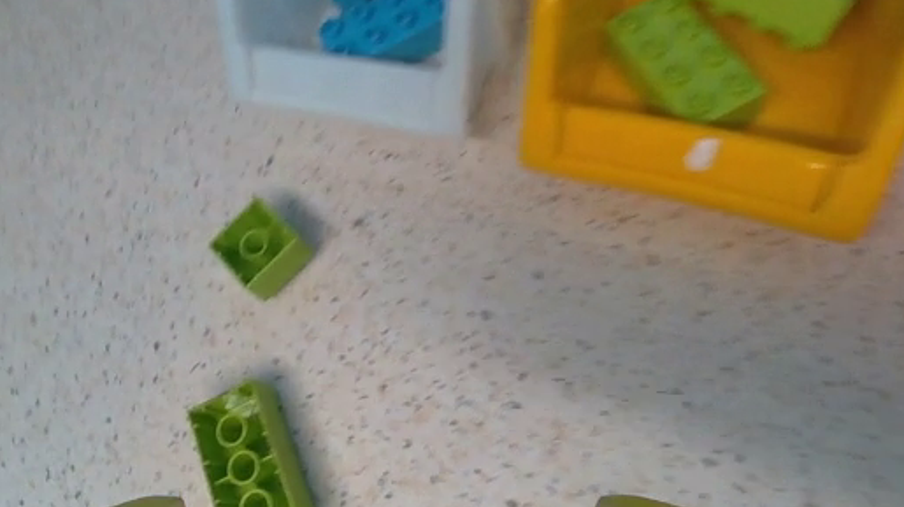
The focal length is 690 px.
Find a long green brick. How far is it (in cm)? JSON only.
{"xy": [253, 471], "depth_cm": 27.5}
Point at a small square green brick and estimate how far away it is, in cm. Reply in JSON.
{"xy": [260, 248], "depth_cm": 31.0}
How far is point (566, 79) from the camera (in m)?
0.26
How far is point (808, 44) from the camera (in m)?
0.26
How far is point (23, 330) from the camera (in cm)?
35.2
